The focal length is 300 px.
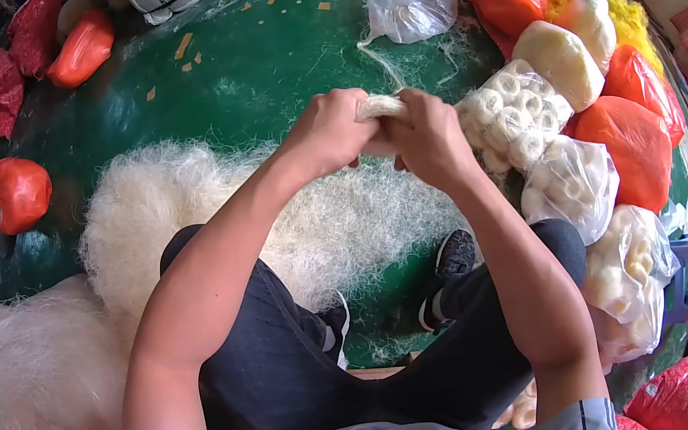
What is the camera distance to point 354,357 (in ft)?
2.55

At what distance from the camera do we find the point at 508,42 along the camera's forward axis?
2.711 feet

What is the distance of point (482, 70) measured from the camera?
88.5cm

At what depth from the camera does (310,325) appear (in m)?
0.56

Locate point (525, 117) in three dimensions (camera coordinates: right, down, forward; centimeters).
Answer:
(50.3, -26.6, 67.4)

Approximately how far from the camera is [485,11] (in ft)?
2.72

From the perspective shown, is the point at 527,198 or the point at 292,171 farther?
the point at 527,198

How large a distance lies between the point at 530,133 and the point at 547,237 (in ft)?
1.66

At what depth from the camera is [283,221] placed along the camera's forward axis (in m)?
0.76

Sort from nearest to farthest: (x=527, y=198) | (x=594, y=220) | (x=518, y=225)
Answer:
(x=518, y=225) → (x=594, y=220) → (x=527, y=198)

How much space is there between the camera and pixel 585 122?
742mm

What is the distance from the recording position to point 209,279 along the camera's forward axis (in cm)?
23.5

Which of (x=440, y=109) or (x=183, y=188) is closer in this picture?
(x=440, y=109)

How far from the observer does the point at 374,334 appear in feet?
2.57

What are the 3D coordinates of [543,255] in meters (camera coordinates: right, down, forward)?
(0.197, 0.042, 0.244)

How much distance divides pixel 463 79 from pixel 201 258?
3.182 ft

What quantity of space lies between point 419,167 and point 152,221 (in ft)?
2.03

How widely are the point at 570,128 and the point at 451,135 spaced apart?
0.93m

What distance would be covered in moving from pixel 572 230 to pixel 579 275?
0.06m

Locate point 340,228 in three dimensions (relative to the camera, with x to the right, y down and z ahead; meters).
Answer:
(-0.010, 0.037, 0.799)

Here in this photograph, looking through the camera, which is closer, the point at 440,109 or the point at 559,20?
the point at 440,109

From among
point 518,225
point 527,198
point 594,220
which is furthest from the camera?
point 527,198

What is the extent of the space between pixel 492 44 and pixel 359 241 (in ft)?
2.93
